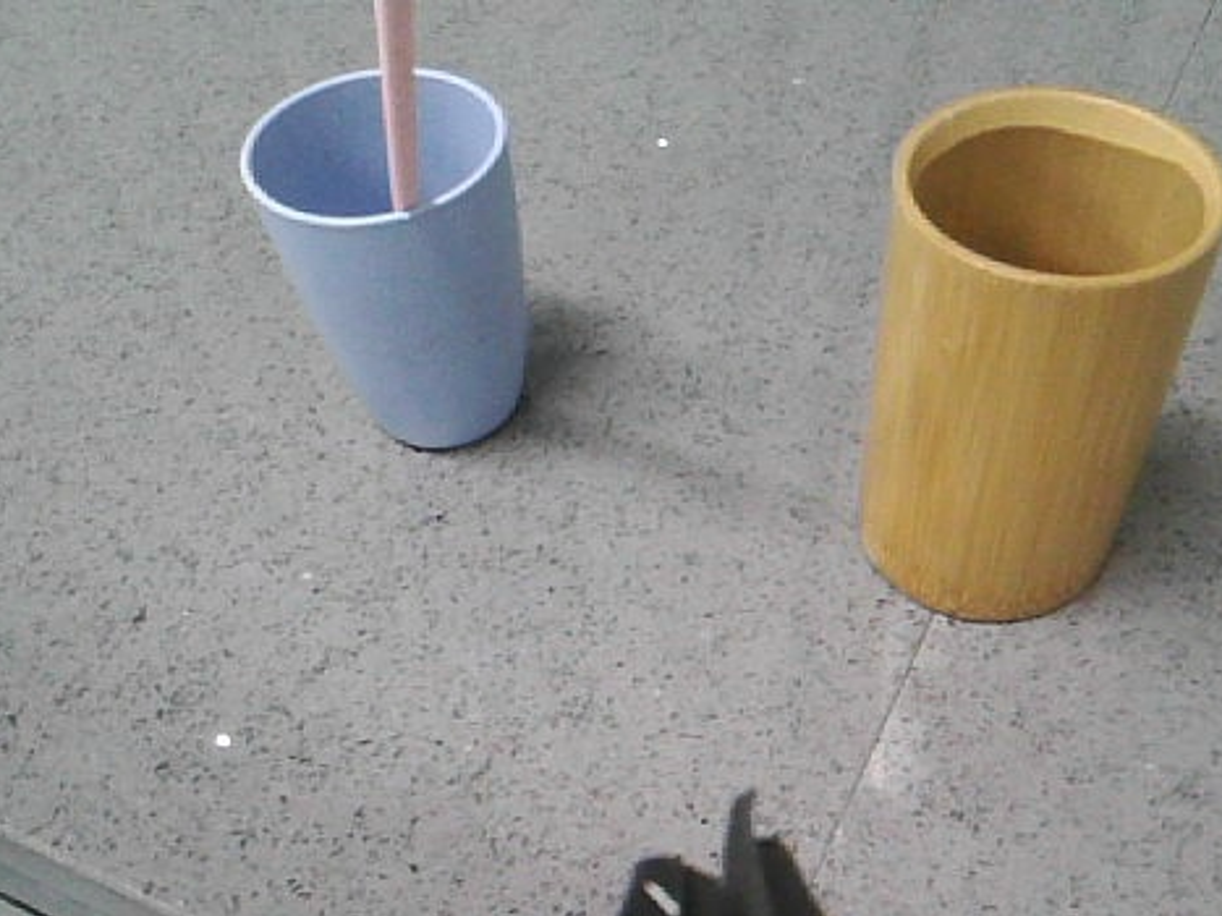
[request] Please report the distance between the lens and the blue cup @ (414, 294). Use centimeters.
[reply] 38.4cm
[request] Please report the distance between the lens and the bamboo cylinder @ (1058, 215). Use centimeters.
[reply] 36.3cm
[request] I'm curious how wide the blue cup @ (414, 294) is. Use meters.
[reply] 0.071m
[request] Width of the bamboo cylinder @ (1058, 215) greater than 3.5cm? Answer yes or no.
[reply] Yes
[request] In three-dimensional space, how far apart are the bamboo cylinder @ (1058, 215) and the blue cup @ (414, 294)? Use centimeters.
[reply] 18.7cm
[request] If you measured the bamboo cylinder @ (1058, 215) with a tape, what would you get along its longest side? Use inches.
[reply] 5.9in
